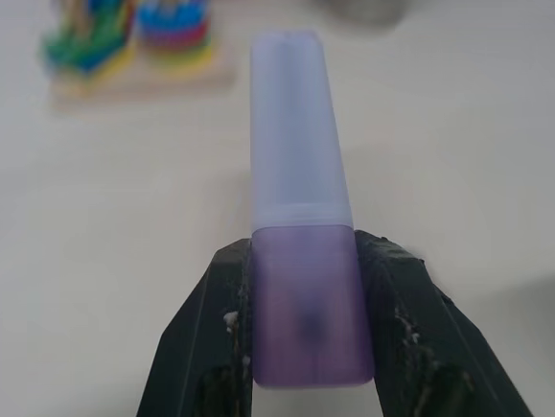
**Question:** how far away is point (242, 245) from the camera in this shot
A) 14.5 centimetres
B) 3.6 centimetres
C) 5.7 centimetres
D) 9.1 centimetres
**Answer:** D)

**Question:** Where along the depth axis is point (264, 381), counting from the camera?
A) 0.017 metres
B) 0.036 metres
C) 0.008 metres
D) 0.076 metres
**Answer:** D)

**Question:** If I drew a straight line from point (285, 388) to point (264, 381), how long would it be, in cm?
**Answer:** 0.4 centimetres

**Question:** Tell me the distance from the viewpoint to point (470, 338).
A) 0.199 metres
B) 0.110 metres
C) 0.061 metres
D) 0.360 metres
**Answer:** C)

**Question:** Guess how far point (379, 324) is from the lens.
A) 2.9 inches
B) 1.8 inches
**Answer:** A)

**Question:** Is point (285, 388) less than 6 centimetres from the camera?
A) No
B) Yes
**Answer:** A)

